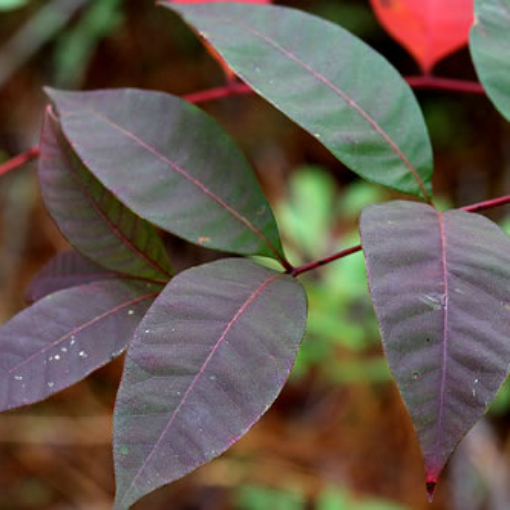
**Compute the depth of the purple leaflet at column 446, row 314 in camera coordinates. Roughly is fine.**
29 centimeters

